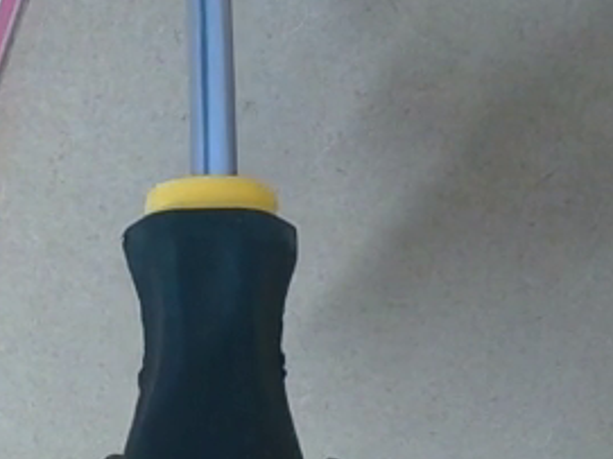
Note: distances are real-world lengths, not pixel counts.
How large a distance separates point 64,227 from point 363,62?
72 mm

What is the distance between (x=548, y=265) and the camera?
176 mm

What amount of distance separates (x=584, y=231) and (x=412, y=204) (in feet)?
0.100

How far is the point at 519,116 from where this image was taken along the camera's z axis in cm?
16.9

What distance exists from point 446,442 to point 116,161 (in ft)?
0.283

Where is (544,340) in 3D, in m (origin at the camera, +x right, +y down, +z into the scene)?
(0.044, 0.021, 0.181)

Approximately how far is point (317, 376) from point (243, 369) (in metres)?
0.084

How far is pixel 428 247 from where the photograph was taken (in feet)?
0.595

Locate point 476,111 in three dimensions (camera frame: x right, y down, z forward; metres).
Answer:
(0.029, -0.020, 0.171)

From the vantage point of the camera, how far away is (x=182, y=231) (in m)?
0.118

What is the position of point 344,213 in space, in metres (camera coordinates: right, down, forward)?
(0.007, -0.003, 0.184)

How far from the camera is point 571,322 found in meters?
0.179

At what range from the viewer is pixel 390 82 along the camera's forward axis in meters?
0.174

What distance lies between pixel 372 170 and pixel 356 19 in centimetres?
2.6

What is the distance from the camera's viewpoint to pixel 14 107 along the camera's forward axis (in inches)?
7.73

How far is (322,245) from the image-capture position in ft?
0.614

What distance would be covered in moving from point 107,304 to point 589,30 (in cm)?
10.8

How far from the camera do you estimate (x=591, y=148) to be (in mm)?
168
